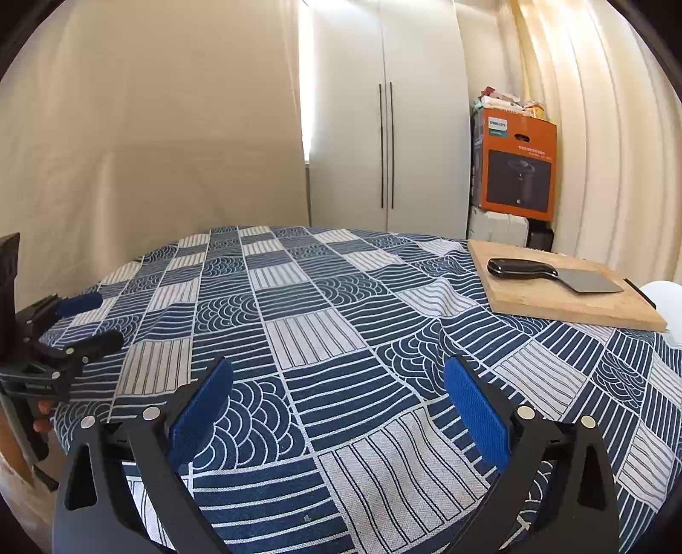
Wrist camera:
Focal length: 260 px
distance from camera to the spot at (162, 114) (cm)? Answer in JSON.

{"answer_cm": 41.2}

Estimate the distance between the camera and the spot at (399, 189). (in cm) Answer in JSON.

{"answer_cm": 143.4}

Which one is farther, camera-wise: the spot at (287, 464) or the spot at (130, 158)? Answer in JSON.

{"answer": "spot at (130, 158)"}

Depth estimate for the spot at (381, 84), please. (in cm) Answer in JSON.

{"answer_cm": 118.9}

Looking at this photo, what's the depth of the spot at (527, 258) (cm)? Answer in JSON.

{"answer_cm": 35.8}

